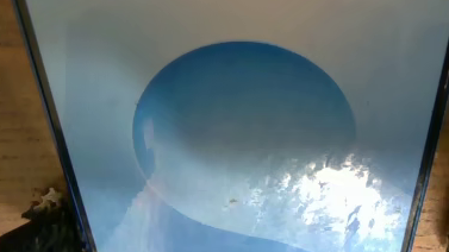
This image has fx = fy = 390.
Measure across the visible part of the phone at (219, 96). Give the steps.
Physical span ≈ 7.7 cm
Endpoints: (42, 96), (447, 96)
Span in pixels = 447 - 42 = 405 px
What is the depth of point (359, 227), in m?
0.088
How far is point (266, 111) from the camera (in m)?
0.074
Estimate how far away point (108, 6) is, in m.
0.065
